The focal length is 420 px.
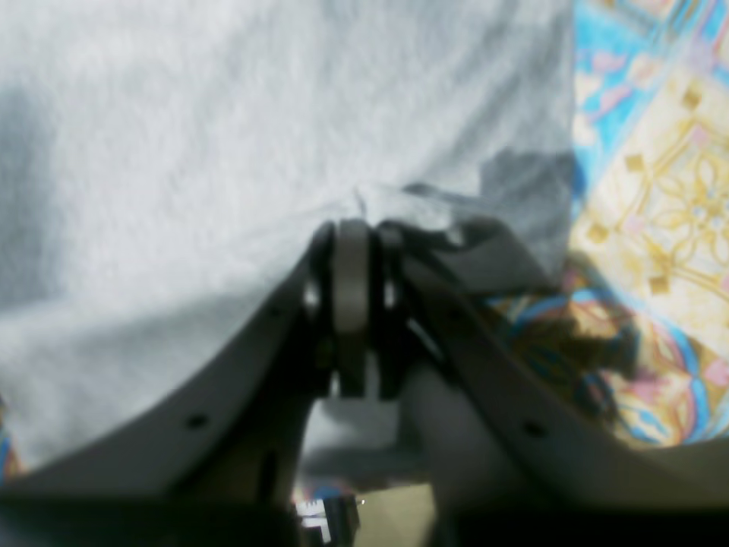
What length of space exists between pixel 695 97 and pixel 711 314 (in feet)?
0.30

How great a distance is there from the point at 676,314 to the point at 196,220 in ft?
0.71

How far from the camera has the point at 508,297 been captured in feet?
0.58

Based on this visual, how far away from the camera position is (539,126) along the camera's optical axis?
0.602 feet

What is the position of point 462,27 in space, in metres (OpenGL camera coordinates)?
(0.043, 0.109, -0.184)

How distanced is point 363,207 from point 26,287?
172mm

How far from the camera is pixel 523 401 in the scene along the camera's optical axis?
0.06 meters

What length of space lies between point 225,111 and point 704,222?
0.712ft

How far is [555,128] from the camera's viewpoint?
18.2 centimetres

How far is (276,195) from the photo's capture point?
194 mm

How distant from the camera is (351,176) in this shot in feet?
0.63

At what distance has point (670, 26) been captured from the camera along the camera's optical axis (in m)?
0.18

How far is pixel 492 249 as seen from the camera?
17.1cm

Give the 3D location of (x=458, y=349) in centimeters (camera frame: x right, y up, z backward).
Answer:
(1.6, -1.3, -7.4)

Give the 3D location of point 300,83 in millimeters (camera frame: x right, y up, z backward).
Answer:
(-30, 87, -191)

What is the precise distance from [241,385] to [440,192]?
142mm

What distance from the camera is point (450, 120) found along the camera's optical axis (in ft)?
0.61
